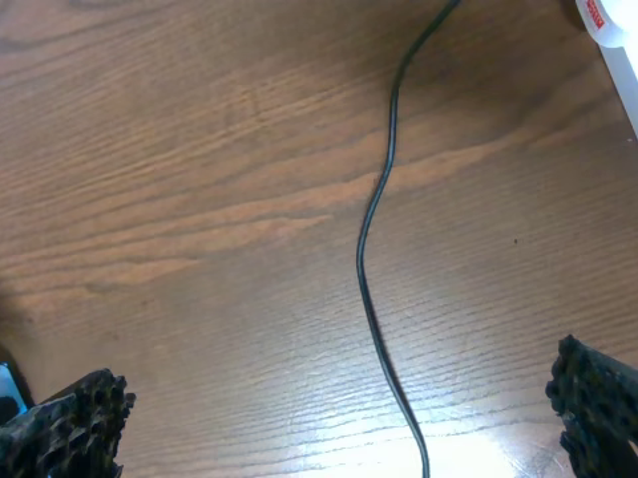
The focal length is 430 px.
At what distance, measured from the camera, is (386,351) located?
0.298 metres

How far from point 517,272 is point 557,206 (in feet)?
0.163

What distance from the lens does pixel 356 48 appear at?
305 mm

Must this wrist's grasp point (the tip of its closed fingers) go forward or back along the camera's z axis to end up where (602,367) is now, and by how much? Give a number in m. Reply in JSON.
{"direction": "back", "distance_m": 0.018}

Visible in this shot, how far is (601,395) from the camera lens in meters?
0.075

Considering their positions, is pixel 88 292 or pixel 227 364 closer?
pixel 227 364

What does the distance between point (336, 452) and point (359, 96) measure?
252 mm

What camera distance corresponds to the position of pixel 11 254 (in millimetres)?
364

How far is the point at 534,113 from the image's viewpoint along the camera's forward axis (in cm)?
28.0

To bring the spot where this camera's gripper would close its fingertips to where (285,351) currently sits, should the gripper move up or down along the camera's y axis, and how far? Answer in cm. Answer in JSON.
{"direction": "down", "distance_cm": 4.7}

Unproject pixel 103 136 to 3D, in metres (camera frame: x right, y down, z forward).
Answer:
(-0.174, -0.083, 0.347)

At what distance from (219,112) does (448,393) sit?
0.853ft

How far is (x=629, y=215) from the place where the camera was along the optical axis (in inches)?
10.53

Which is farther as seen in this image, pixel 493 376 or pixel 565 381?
pixel 493 376

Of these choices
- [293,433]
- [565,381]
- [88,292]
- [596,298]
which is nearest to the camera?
[565,381]

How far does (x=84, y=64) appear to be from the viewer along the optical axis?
0.352 metres

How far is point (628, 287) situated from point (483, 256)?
0.088 meters

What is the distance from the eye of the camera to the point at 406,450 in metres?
0.294

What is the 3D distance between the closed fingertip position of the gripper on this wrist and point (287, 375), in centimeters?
22.7

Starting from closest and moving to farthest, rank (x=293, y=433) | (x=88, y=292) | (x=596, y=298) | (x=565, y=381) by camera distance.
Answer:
1. (x=565, y=381)
2. (x=596, y=298)
3. (x=293, y=433)
4. (x=88, y=292)

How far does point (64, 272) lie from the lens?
1.155 ft

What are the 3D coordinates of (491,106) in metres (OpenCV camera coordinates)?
(0.115, -0.088, 0.286)

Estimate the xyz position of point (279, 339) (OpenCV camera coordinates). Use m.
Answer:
(-0.028, 0.073, 0.314)

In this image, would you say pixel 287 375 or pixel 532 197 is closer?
pixel 532 197

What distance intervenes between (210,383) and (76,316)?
0.127 m

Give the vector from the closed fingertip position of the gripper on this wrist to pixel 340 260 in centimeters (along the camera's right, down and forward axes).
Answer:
(1.5, -1.9, 21.0)

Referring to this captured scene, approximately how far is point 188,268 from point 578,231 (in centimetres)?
27.3
